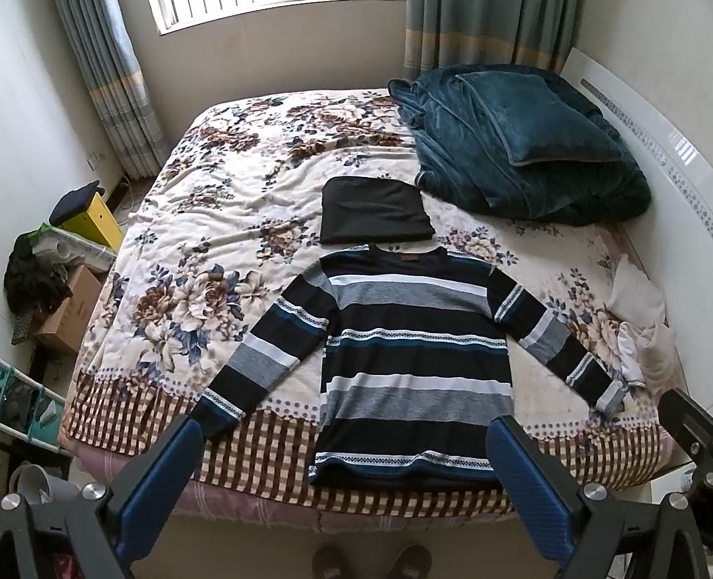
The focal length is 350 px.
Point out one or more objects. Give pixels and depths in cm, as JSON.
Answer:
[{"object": "folded black garment", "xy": [374, 211], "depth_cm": 96.1}]

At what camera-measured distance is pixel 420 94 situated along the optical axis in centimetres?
124.4

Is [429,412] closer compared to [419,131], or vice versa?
[429,412]

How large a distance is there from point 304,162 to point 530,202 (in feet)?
2.419

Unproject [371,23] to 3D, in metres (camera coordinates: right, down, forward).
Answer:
(0.090, -1.348, 1.376)

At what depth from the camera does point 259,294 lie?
82.7cm

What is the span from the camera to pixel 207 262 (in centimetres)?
89.5

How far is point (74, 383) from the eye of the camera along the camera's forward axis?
2.283ft

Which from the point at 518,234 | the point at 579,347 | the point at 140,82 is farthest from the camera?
the point at 140,82

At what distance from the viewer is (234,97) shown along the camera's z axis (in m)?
1.721

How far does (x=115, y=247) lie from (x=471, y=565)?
7.151ft

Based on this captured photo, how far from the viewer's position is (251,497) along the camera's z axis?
0.557 m

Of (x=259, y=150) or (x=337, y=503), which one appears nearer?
(x=337, y=503)

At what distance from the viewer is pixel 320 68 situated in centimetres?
159.8

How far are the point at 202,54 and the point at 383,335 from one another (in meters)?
1.846

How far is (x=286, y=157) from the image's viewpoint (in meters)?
1.162

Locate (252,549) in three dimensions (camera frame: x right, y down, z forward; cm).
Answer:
(-32.3, 81.9, 84.0)

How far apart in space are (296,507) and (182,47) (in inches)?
85.38
